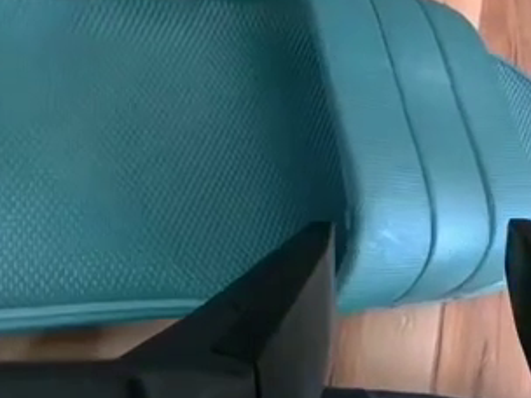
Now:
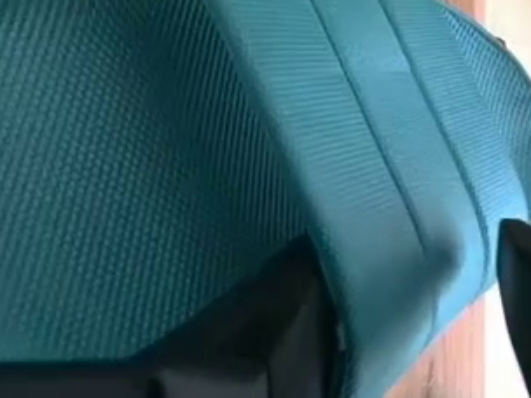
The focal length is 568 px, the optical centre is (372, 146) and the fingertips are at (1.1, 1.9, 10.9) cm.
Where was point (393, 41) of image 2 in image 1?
[440, 62]
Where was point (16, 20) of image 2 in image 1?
[192, 27]
